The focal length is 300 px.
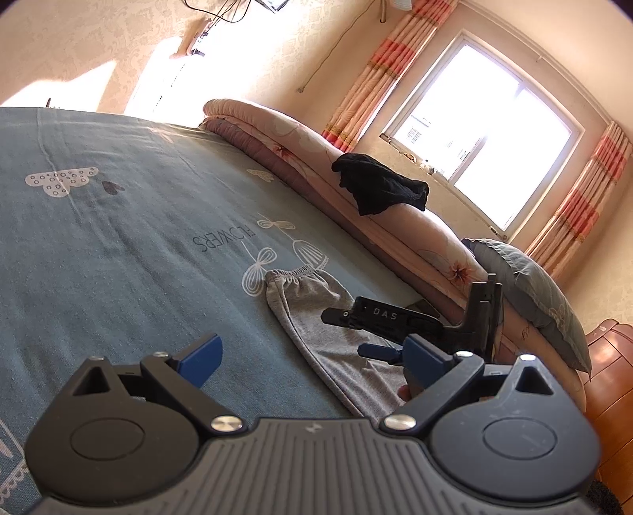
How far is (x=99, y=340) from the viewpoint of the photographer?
201 mm

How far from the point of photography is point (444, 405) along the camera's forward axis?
2.60 inches

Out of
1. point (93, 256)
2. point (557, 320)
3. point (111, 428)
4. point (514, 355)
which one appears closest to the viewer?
point (111, 428)

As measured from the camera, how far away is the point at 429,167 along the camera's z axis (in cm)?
219.9

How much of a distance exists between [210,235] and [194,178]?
0.639ft

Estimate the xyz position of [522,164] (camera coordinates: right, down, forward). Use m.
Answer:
(1.787, -0.880, 1.949)

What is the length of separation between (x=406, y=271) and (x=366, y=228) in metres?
0.17

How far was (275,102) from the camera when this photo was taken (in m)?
1.95

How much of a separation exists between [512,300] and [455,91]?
214.4 cm

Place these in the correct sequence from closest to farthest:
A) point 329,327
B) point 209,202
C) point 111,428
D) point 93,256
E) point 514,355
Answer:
point 111,428 < point 93,256 < point 329,327 < point 209,202 < point 514,355

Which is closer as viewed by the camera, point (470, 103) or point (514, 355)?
point (514, 355)

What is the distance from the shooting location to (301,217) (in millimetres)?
742

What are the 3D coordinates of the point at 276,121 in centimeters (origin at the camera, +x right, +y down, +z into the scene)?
(-12.1, -47.8, 87.5)

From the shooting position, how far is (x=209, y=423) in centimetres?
6.0

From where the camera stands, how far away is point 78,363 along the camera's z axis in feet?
0.57

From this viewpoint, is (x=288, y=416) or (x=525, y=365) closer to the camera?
(x=525, y=365)

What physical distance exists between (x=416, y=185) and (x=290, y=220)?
0.54 m

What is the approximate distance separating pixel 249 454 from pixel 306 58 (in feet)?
7.76

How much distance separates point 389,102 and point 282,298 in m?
2.37

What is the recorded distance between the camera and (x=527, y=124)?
1.83m

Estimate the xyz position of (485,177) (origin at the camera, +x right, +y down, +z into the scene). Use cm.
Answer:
(145.7, -76.3, 211.3)

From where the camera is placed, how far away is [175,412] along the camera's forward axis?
0.06m

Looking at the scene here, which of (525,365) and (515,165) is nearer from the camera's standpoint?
(525,365)
